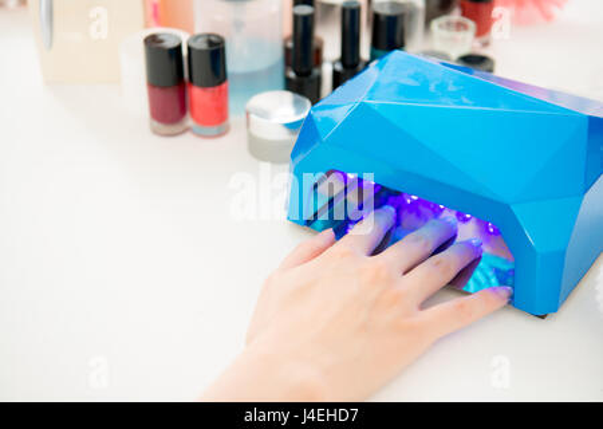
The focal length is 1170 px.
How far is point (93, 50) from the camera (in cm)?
90.7
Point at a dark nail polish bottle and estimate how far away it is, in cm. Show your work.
Position in the image: (165, 83)
Edges: (161, 34), (169, 134)
Apparent span = sqrt((169 - 161)**2 + (134 - 34)**2) = 100 px
Real span ~ 7.2 cm
Depth = focal length * real span / apparent span = 1170 * 7.2 / 100 = 84.2 cm
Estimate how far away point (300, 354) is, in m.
0.647
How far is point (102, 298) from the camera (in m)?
0.719
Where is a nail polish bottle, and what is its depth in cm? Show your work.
Position in the image: (208, 85)
Edges: (205, 34), (209, 136)
Apparent span = sqrt((209 - 205)**2 + (136 - 34)**2) = 102 px
Real span ~ 7.3 cm
Depth = focal length * real span / apparent span = 1170 * 7.3 / 102 = 83.7 cm
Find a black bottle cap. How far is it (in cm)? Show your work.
Position in the image: (303, 39)
Edges: (303, 4), (303, 74)
Apparent span = 74 - 4 = 70 px
Real span ~ 5.1 cm
Depth = focal length * real span / apparent span = 1170 * 5.1 / 70 = 85.2 cm
